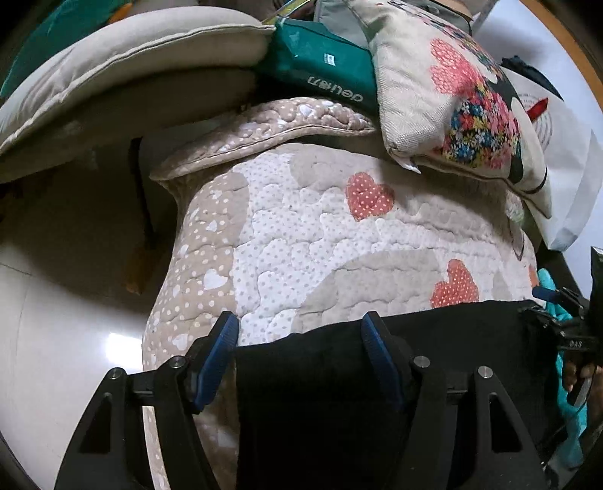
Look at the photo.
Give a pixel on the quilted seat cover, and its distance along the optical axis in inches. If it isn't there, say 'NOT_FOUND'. 301,234, 5.7 in
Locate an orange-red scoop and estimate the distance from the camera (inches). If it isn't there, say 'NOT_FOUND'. NOT_FOUND
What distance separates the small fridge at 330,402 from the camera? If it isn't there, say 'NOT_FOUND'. NOT_FOUND
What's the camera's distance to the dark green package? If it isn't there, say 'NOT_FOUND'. The distance from the camera to the dark green package is 6.8 in.
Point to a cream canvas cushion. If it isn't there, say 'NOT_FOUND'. 448,105
